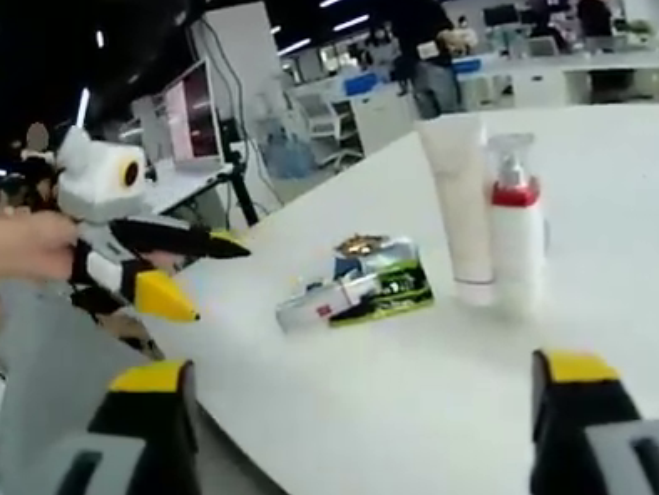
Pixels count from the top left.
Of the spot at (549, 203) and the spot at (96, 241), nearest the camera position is the spot at (96, 241).
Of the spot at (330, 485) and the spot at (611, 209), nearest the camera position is the spot at (330, 485).
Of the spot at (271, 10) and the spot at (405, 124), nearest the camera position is the spot at (405, 124).
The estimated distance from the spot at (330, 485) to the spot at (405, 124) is 288.7 cm.
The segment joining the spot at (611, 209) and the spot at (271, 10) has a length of 575.8 cm.
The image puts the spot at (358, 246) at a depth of 51.5 cm.
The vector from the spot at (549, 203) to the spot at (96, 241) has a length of 54.3 cm.
